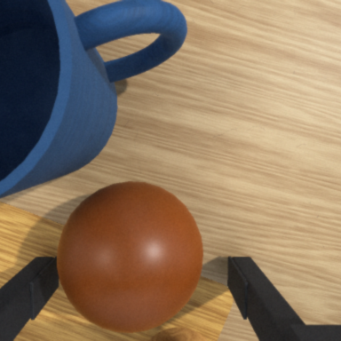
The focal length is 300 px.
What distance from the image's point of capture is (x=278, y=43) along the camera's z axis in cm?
16.7

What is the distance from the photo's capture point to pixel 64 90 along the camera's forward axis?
77 mm

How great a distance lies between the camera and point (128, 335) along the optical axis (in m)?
0.179

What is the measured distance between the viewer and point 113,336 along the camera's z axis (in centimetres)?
17.9

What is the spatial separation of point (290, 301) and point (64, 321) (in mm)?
136

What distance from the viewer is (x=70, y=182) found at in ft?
0.555

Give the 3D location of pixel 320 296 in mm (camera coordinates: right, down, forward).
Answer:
(91, 77, 183)

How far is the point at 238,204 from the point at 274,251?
0.036 m

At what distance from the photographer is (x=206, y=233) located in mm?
176

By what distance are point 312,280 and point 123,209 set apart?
0.133 m

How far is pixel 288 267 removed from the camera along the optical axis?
0.180 meters

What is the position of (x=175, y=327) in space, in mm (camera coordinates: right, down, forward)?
(3, 95, 180)

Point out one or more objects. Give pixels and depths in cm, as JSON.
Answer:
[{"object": "ball", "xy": [130, 256], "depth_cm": 10.8}, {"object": "mug", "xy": [20, 87], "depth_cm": 15.9}]

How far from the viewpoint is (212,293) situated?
17.9 centimetres

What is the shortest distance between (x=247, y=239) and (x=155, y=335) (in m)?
0.080
